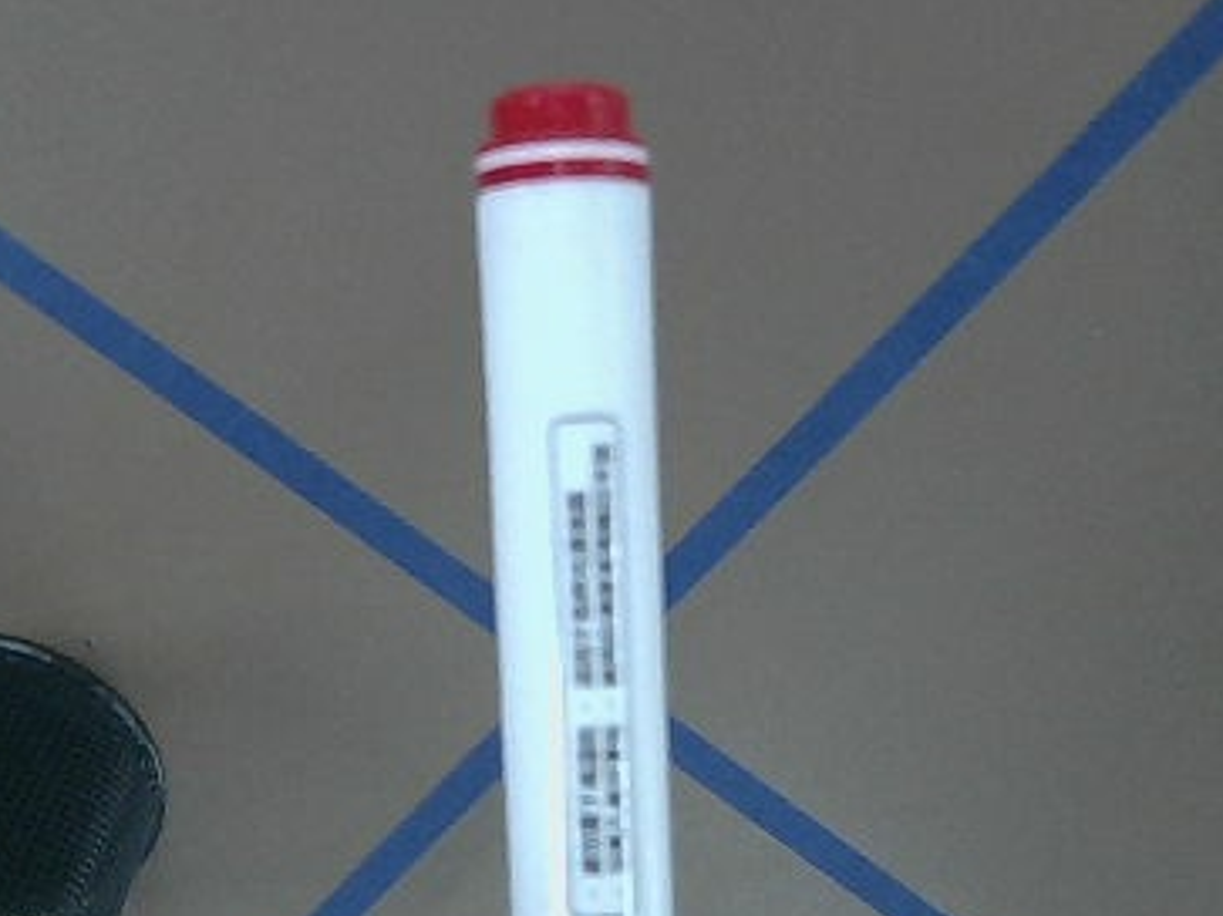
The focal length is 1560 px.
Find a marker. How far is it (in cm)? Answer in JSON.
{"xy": [567, 183], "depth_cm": 12.4}
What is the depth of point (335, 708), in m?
0.373
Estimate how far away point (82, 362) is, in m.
0.331
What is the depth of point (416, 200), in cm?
31.4
